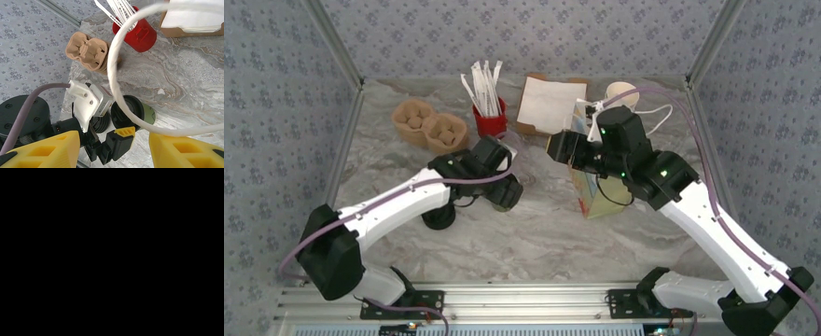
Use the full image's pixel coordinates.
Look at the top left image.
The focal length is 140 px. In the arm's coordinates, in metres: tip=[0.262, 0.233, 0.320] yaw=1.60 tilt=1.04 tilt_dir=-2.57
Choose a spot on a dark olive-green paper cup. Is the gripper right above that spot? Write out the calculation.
Dark olive-green paper cup: at (150, 114)
Where the gripper would land: (201, 136)
Gap right in the image ~ -0.093 m
Gap up in the image ~ 0.055 m
Image right, in the arm's axes = (cos(yaw), sin(yaw)) = (cos(1.60), sin(1.60)) = (-0.029, 1.000)
Image up, in the arm's axes = (-sin(yaw), cos(yaw)) = (-1.000, -0.029)
Move = gap right * image right + gap up * image up = -0.093 * (-0.029, 1.000) + 0.055 * (-1.000, -0.029) = (-0.052, -0.095) m
Goal = tip + move = (0.262, 0.233) + (-0.052, -0.095) = (0.210, 0.138) m
Length of the move = sqrt((-0.052)**2 + (-0.095)**2) = 0.108 m
Lined up (within 0.02 m)? 0.108 >= 0.02, so no
